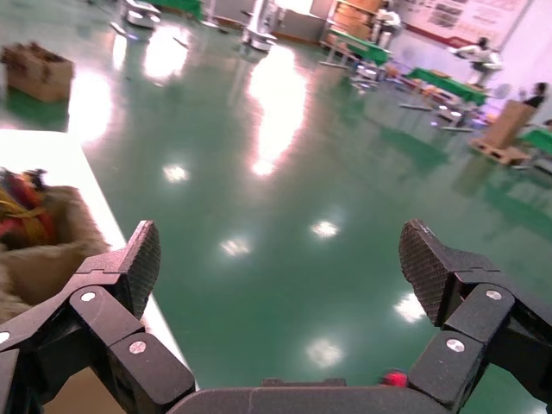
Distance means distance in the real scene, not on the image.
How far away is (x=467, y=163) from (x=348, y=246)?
3.421 m

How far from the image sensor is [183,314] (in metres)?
1.639

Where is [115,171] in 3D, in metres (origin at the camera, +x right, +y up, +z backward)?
(-1.025, 0.228, -2.337)

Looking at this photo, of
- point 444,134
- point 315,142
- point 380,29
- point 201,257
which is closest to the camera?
point 201,257

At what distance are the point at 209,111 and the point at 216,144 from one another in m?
0.710

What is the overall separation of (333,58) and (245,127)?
566.1cm

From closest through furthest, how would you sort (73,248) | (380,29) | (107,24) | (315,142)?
(73,248)
(315,142)
(107,24)
(380,29)

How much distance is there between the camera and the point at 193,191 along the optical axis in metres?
2.442

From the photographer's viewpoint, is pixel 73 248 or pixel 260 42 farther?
pixel 260 42

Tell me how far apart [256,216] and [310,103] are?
303.8cm

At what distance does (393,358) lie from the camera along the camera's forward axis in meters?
1.866

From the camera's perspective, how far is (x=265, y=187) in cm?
280.3

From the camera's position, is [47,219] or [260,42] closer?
[47,219]

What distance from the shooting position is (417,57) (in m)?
7.756

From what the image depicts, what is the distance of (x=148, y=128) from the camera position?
2.958 m

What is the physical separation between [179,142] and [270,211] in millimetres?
977

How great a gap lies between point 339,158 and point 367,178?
354mm

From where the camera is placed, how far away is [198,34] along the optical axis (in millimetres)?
6329

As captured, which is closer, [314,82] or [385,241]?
[385,241]

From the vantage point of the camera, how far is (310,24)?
827.8 centimetres

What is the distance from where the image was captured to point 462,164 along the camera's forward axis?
16.427 ft

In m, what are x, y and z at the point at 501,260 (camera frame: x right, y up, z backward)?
(1.816, -0.436, -3.125)

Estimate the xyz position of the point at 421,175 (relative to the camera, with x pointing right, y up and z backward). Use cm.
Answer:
(156.3, 34.0, -416.1)
